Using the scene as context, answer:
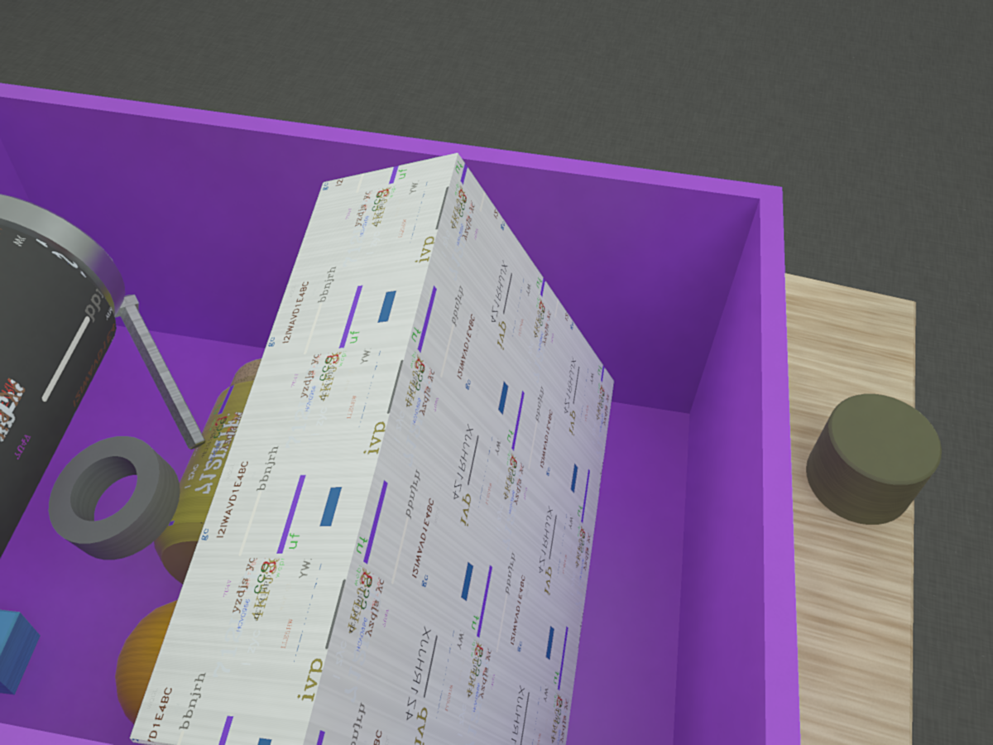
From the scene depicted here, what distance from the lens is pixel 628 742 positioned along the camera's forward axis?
0.436 metres

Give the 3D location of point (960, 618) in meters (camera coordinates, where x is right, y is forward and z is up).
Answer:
(0.562, 1.128, -0.298)

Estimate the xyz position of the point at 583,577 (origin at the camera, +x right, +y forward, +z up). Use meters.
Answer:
(0.038, 0.411, -0.090)

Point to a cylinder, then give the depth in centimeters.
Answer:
(872, 459), 49.1 centimeters

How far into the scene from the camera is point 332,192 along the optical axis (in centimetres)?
36.2

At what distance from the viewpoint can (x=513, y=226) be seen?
464 mm

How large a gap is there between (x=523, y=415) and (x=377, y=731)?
14.1 centimetres

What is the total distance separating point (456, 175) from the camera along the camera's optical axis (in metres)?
0.338

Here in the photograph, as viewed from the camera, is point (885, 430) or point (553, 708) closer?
point (553, 708)

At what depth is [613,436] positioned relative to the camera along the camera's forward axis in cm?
54.4

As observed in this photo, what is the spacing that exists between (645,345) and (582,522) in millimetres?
138

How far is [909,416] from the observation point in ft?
1.671

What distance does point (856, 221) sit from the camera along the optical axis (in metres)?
1.572

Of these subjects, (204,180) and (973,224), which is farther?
(973,224)

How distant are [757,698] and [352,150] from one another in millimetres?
299

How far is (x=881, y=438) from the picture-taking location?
1.639ft

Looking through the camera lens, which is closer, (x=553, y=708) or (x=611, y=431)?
(x=553, y=708)

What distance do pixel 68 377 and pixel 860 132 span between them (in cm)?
166.4
